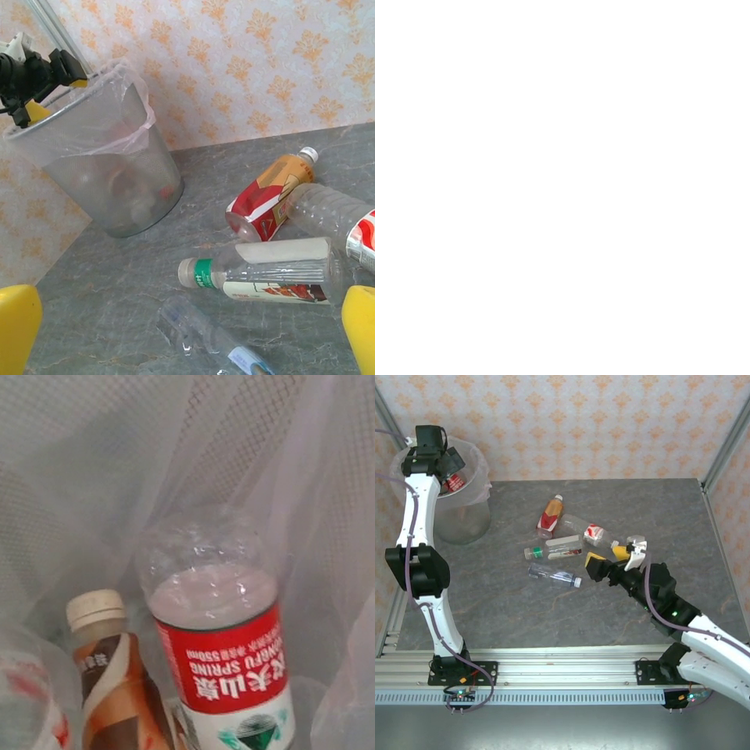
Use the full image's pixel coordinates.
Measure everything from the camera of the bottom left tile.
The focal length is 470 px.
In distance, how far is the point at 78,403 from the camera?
166mm

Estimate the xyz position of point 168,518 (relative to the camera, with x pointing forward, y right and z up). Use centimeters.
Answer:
(21.8, -0.9, 2.0)

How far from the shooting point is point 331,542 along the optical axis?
0.190 metres

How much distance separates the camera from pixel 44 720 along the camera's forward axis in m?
0.204

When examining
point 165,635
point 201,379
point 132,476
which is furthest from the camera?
point 165,635

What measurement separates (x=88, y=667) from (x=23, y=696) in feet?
0.228

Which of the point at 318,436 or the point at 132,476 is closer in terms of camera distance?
the point at 318,436

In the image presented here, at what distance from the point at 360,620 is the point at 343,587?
0.019 m

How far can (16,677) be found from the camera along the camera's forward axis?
0.201m

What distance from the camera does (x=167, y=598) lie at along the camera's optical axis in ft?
0.700

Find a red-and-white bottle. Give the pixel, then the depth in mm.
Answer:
(222, 678), 217 mm

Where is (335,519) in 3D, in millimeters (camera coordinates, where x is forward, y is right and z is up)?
(183, 59, 17)

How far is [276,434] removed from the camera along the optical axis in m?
0.179

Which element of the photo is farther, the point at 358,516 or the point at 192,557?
the point at 192,557

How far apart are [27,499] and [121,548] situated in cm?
5.7

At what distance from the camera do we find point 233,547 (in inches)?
8.24

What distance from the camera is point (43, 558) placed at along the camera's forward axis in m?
0.228

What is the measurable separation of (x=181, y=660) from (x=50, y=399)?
12.5cm
